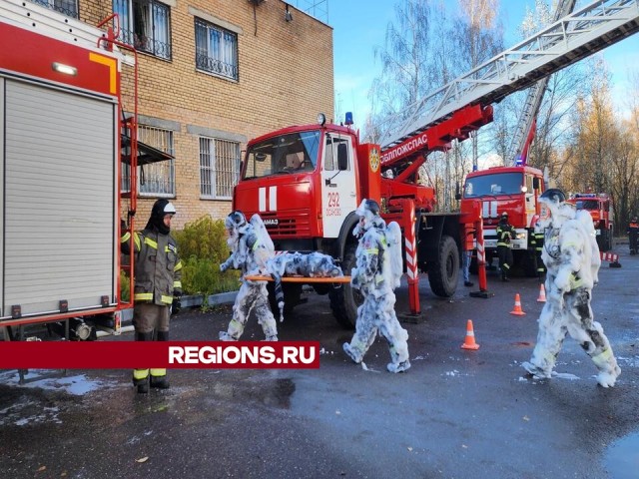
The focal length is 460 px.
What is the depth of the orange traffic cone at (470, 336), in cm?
566.8
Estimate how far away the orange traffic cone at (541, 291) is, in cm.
879.7
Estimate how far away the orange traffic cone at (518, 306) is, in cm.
764.8
